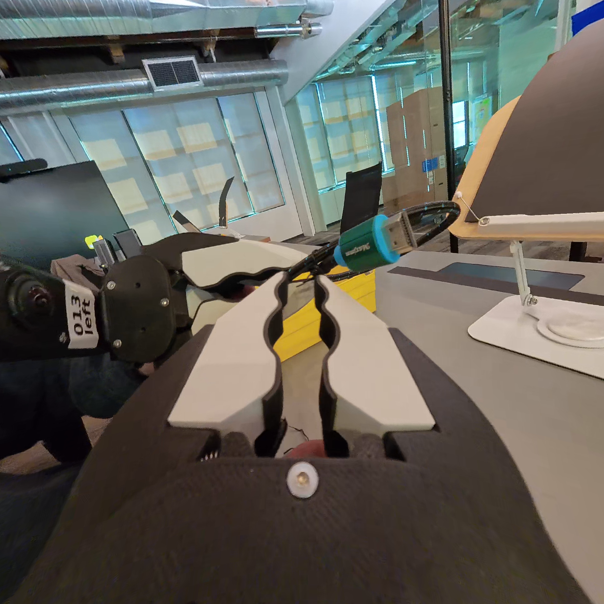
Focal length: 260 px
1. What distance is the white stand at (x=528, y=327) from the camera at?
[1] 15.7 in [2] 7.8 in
[1]
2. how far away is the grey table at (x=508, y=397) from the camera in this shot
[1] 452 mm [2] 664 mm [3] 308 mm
[3]
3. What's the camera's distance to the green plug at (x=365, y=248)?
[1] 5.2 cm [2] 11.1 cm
[2]
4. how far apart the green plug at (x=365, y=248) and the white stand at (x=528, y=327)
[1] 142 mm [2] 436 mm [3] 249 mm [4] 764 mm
[2]
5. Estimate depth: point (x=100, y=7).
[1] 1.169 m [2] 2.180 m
[2]
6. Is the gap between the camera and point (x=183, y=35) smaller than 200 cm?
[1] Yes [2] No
[2]
